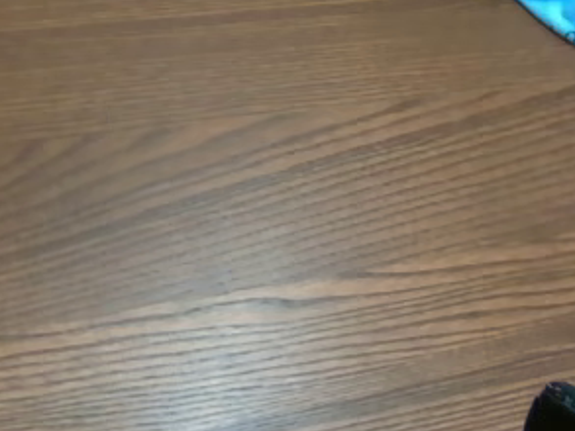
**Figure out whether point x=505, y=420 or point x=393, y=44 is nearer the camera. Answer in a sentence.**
Out of point x=393, y=44 and point x=505, y=420, closest to the camera is point x=505, y=420.

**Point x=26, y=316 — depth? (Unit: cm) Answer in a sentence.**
The depth of point x=26, y=316 is 34.9 centimeters.

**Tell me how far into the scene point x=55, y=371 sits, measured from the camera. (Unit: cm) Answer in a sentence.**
Point x=55, y=371 appears at a camera distance of 34.2 centimeters.

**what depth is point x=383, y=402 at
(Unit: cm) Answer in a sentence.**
From the lens, point x=383, y=402 is about 37.9 centimeters away.

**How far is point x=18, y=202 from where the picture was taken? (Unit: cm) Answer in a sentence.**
In camera coordinates, point x=18, y=202 has a depth of 37.4 centimeters.

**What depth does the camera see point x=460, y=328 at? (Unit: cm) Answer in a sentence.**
The distance between the camera and point x=460, y=328 comes out to 41.0 centimeters.

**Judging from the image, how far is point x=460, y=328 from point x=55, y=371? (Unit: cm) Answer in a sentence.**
Point x=460, y=328 and point x=55, y=371 are 24.3 centimeters apart.

